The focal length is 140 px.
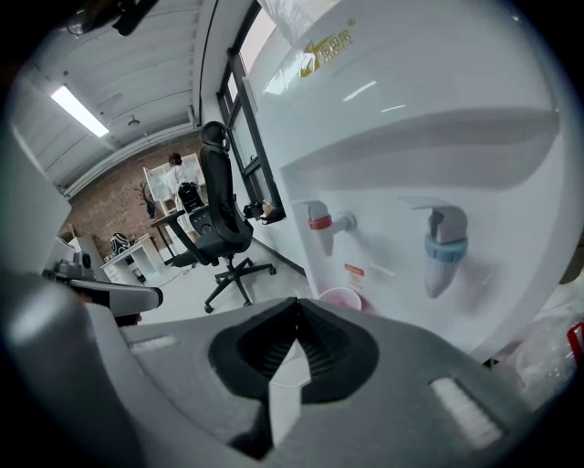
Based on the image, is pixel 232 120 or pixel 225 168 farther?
pixel 232 120

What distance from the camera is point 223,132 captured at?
78.4 cm

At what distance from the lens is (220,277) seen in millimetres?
1270

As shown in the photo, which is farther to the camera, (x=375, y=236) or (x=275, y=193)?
(x=275, y=193)

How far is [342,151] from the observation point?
4.03 inches

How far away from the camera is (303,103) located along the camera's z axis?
9.5cm

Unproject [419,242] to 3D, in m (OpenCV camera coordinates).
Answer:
(0.110, 0.009, 0.098)

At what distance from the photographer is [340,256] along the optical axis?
0.664 feet

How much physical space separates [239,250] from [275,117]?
0.931m

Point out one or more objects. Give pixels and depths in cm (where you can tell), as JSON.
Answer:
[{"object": "blue tap", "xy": [444, 251]}, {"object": "white water dispenser", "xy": [438, 120]}, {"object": "red tap", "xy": [321, 222], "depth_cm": 13.4}]

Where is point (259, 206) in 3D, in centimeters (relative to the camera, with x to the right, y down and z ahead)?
(-46.3, -34.2, 177.8)

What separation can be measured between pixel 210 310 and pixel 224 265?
2.593 feet

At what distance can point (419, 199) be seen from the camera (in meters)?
0.086

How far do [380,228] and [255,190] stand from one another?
2324mm

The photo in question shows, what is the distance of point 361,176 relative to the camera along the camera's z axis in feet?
0.387

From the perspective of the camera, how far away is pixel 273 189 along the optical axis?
1470 mm

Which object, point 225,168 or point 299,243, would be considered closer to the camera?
point 299,243

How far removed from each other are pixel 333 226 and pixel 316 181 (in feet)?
0.188
